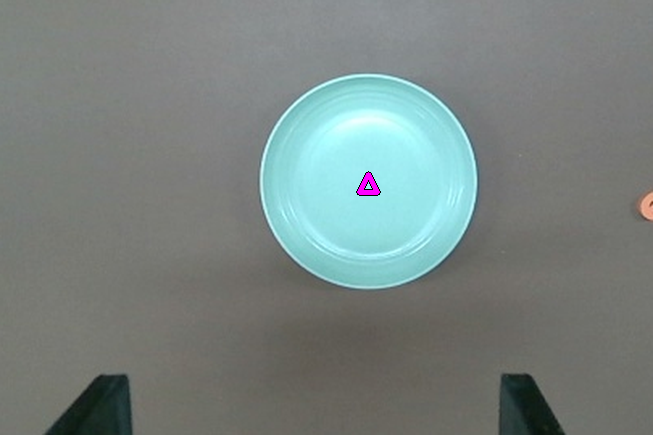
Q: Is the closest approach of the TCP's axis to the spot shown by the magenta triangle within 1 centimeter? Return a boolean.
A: false
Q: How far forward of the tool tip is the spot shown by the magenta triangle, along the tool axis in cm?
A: 42.2 centimeters
